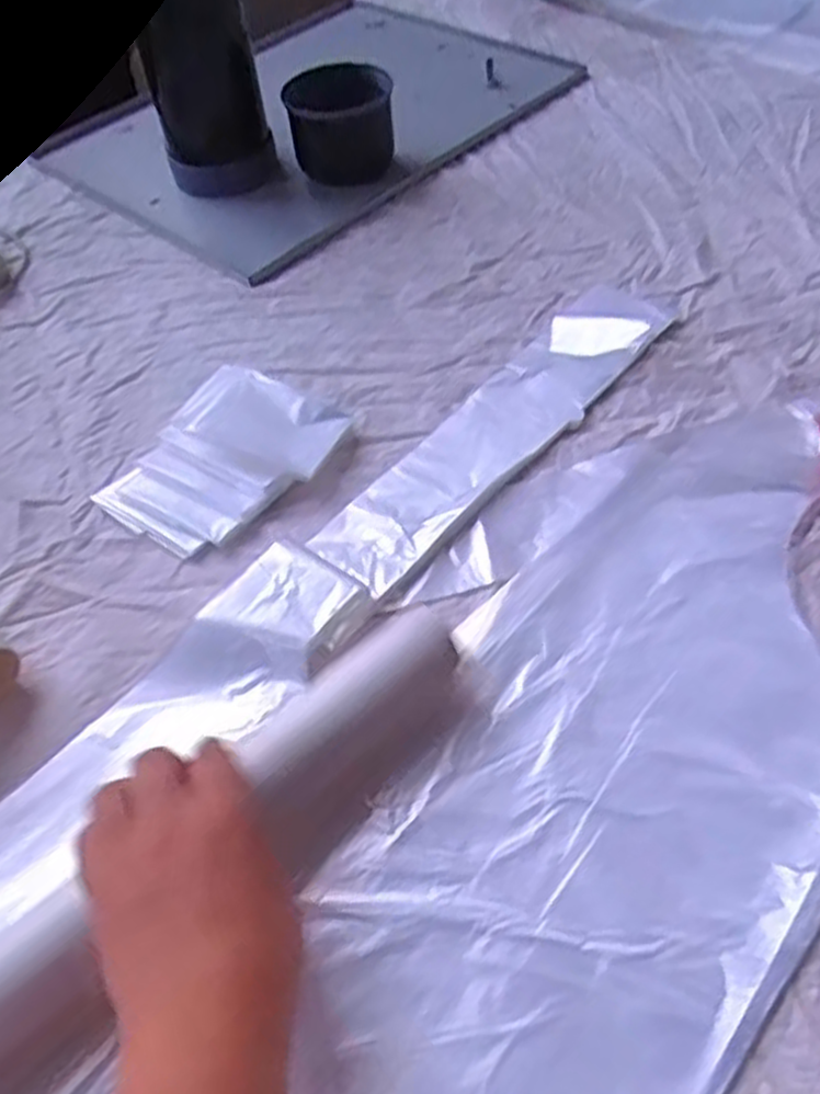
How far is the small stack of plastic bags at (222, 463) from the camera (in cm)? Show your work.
Endpoints: (299, 391), (153, 540)
Real size: about 12.7 cm
Size in the image = sqrt((299 - 153)^2 + (540 - 391)^2) = 209 px
Focal length: about 870 px
Depth = focal length * real size / size in the image = 870 * 12.7 / 209 = 52.9 cm
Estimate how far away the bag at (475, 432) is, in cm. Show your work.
Endpoints: (348, 574), (637, 297)
Real size: about 24.6 cm
Size in the image = sqrt((637 - 348)^2 + (574 - 297)^2) = 400 px
Depth = focal length * real size / size in the image = 870 * 24.6 / 400 = 53.5 cm
